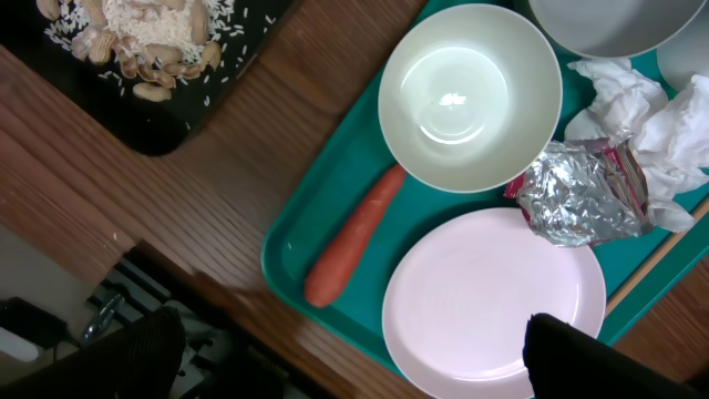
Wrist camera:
Is the black tray near (x=183, y=111) on the gripper's line, within 5cm? Answer yes or no.
No
Is the orange carrot near (x=355, y=234) on the gripper's line, within 3cm? Answer yes or no.
No
Is the glossy white bowl near (x=468, y=93) on the gripper's line, within 5cm? Answer yes or no.
No
Give me the side offset to the creased silver foil wrapper near (x=576, y=200), measured from the fingertips. Report lengths in cm. Number only. Use signs: + is right.
+15.6
Along the approach axis only, how far from the fingertips to the black tray near (x=183, y=111), in cm? Number only.
20.8
